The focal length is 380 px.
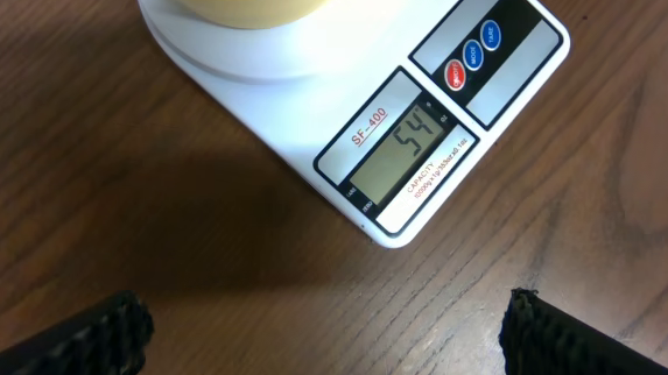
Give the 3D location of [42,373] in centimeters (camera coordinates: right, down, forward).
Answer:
(-5.0, 3.2, 6.4)

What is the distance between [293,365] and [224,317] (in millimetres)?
42

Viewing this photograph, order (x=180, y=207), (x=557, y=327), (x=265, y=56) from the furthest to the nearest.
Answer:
(x=180, y=207), (x=265, y=56), (x=557, y=327)

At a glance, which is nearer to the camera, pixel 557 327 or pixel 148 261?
pixel 557 327

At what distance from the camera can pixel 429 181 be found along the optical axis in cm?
18.6

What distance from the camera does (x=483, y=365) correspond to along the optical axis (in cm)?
18.9

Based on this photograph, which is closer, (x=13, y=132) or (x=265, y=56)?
(x=265, y=56)

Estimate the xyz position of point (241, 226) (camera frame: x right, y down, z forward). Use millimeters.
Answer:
(-48, 20, 198)

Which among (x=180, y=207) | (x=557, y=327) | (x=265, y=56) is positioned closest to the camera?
(x=557, y=327)

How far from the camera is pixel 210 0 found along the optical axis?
134mm

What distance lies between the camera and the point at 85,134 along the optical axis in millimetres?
204

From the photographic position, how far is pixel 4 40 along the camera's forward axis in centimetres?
21.2

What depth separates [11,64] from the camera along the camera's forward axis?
8.25 inches

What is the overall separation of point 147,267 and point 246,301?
55mm

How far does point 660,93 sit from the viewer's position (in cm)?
20.9

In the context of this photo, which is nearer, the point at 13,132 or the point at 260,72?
the point at 260,72

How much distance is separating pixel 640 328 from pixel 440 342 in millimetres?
102

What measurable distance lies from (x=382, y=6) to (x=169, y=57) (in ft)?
0.396

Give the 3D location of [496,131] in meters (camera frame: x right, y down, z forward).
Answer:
(0.082, -0.029, 0.192)

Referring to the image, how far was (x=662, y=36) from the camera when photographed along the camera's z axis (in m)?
0.213

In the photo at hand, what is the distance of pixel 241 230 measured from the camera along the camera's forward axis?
0.648 feet

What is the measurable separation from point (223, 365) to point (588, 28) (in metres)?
0.270

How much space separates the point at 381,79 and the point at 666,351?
19.6 centimetres
